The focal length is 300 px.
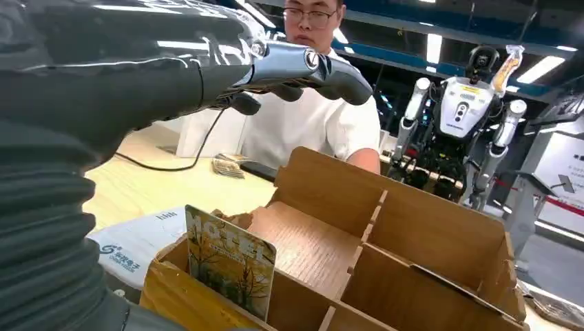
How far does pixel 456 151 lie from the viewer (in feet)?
6.03
